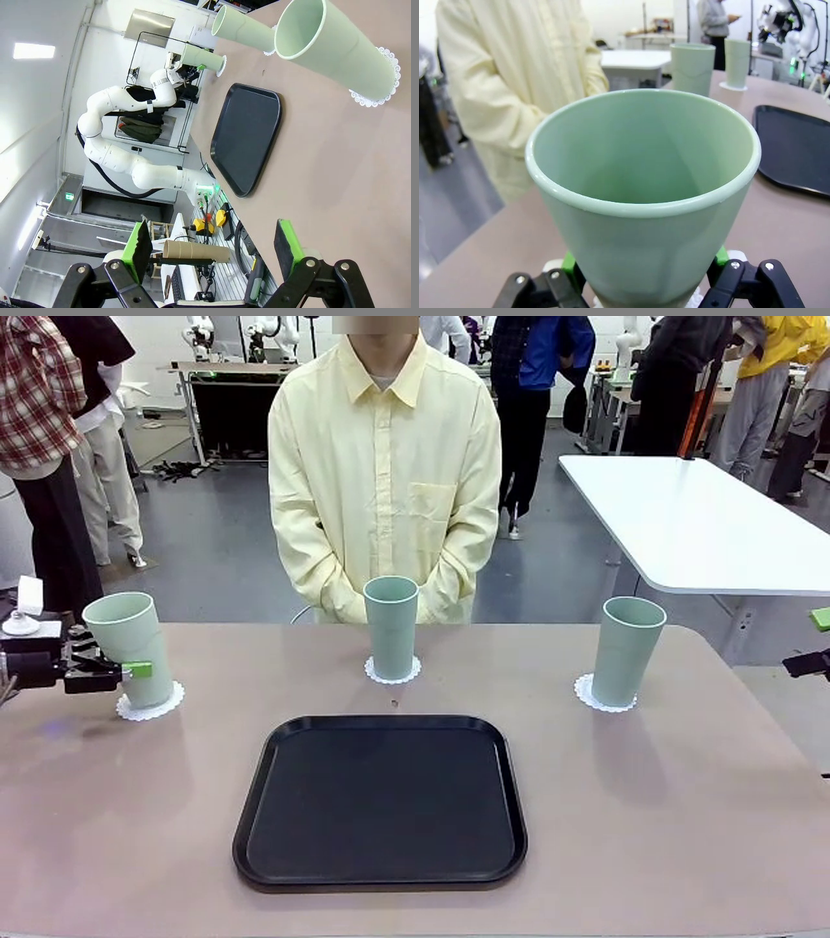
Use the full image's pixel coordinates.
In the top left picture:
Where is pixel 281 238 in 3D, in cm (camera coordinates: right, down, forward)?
(4.1, 4.3, 12.0)

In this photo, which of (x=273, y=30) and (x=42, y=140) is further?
(x=42, y=140)

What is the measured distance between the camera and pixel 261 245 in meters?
0.452

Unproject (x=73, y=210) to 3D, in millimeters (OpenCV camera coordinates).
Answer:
(-2405, 889, 3653)

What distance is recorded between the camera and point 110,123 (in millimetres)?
4122

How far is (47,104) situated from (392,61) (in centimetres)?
375.1

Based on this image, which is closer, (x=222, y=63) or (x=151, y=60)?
(x=222, y=63)

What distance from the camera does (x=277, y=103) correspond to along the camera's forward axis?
0.490m

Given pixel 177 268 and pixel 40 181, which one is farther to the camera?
pixel 40 181

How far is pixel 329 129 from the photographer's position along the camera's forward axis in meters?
0.340

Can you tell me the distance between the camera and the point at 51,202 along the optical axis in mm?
3225

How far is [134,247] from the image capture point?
11.3 centimetres

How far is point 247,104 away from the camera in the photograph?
0.629 metres

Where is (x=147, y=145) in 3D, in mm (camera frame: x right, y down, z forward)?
(-1160, -303, 4424)

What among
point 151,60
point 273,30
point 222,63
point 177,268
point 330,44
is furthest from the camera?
point 151,60

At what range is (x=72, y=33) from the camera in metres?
2.920

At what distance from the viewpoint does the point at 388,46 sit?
22.9 cm

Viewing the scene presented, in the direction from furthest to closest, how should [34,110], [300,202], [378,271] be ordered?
[34,110] → [300,202] → [378,271]

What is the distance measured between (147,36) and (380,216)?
437.2 centimetres

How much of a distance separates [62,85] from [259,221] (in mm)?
3928

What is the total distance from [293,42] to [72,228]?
3.939 meters

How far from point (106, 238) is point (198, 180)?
2.835 meters

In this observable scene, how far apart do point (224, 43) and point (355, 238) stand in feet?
3.041
